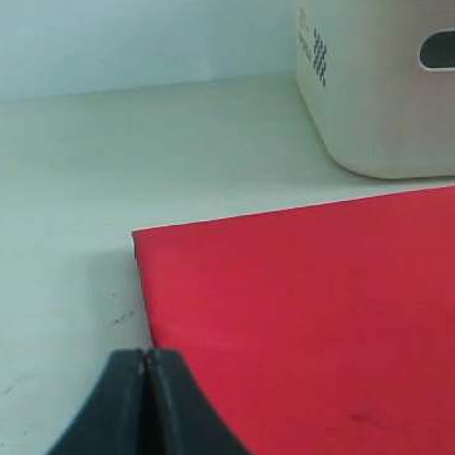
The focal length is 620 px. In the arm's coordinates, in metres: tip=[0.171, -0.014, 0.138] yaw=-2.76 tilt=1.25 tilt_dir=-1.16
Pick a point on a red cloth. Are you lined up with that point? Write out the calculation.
Red cloth: pixel (363, 338)
Where the gripper would land, going straight down: below the image
Offset right in the image ≈ 0.105 m
Offset up in the image ≈ 0.153 m
Image right, in the arm's axes = (cos(yaw), sin(yaw)) = (cos(-2.76), sin(-2.76)) = (-0.928, -0.372)
Image up, in the arm's axes = (-sin(yaw), cos(yaw)) = (0.372, -0.928)
Move = offset right × image right + offset up × image up = 0.105 × (-0.928, -0.372) + 0.153 × (0.372, -0.928) = (-0.041, -0.181) m
New position = tip + move = (0.171, -0.014) + (-0.041, -0.181) = (0.130, -0.195) m
Length of the move = √((-0.041)² + (-0.181)²) = 0.186 m
Lined up (within 0.02 m)? 0.186 ≥ 0.02, so no
